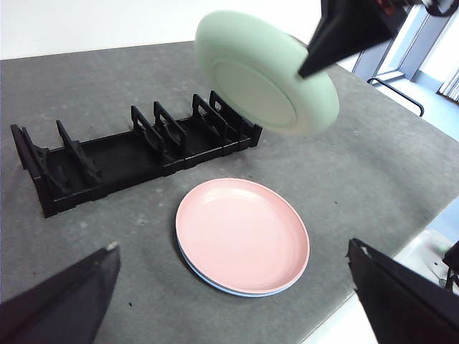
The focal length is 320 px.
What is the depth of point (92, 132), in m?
0.603
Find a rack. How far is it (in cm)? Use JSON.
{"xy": [136, 153], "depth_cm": 57.9}
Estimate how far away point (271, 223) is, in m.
0.526
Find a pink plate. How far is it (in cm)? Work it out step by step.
Pixel: (242, 235)
Edge pixels: (178, 206), (304, 269)
Size in the image = √((304 − 178)² + (269 − 206)²) = 141 px
Actual size ≈ 20.0 cm
Depth = focal length × actual size ÷ size in the image = 320 × 20.0 ÷ 141 = 45.4 cm
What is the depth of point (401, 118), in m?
0.916
